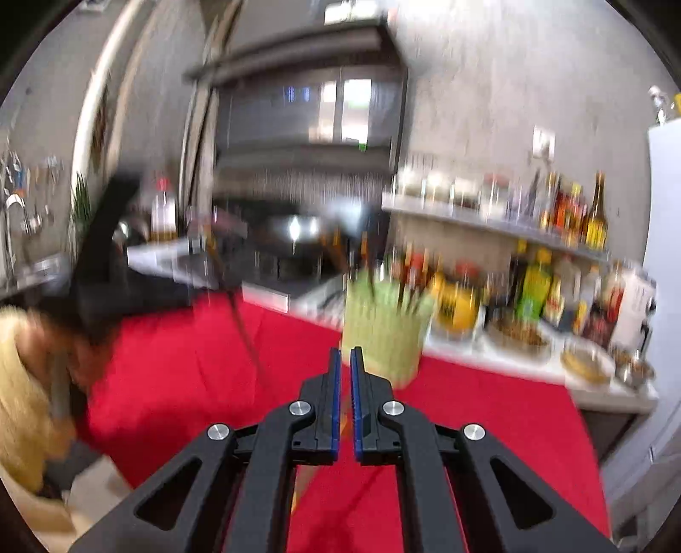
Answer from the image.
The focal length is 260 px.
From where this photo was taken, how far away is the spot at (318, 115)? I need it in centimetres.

82.5

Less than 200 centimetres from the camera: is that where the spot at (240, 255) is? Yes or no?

yes

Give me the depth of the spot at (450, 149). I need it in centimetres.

74.5

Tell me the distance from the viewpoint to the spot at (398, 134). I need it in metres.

0.750

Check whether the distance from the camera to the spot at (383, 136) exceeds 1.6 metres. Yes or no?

no

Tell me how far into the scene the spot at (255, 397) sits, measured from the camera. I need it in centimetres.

34.5

